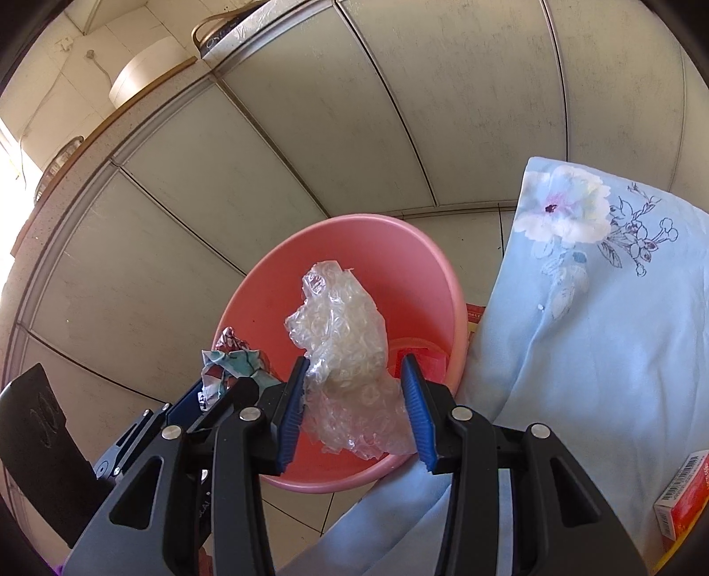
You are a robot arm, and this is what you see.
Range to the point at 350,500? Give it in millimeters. About 540 mm from the camera.
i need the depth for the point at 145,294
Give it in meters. It's roughly 0.420 m from the lens.
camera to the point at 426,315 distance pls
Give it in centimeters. I'd estimate 29.7 cm.
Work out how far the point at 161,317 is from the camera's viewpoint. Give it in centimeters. Estimated at 45.1 cm.
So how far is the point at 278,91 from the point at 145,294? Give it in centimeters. Roughly 56.2 cm.
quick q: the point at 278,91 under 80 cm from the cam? yes
